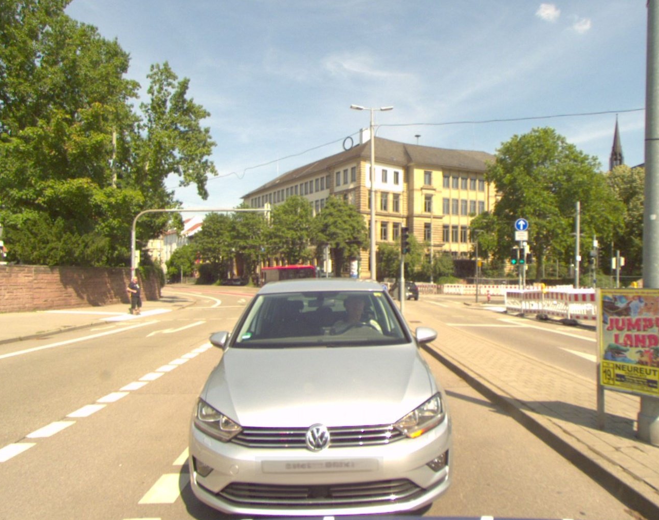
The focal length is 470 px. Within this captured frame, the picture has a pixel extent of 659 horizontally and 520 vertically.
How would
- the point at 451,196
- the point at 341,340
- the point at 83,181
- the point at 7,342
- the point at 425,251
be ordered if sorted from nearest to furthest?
the point at 341,340 → the point at 7,342 → the point at 83,181 → the point at 425,251 → the point at 451,196

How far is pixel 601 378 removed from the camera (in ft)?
13.0

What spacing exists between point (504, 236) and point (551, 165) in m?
9.91

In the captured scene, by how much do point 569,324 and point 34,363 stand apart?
15638mm

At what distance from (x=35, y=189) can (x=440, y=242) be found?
5978 centimetres

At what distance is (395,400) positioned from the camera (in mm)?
2984

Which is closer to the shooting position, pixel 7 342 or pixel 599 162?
pixel 7 342

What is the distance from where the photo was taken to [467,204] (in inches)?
3068

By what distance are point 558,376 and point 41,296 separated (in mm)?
24393

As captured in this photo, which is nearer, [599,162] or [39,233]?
[39,233]

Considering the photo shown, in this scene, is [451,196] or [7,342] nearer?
[7,342]

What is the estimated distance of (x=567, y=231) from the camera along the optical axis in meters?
55.7

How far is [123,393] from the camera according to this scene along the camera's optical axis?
7.18 m

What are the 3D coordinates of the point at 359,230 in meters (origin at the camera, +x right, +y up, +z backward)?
(4.04, 3.77, -61.90)

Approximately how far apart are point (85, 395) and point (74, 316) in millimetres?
17125

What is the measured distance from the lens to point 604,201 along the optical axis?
55.7m

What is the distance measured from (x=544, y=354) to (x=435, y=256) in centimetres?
5208

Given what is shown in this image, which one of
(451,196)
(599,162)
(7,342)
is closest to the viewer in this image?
(7,342)

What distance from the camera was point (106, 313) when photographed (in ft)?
77.4

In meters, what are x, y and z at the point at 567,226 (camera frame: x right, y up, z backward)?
(28.26, 3.88, -55.70)

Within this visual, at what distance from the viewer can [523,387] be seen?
6.34 metres

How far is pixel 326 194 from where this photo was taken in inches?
3063

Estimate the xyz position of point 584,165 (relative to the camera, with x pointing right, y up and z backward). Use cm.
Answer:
(2995, 1105, -5544)
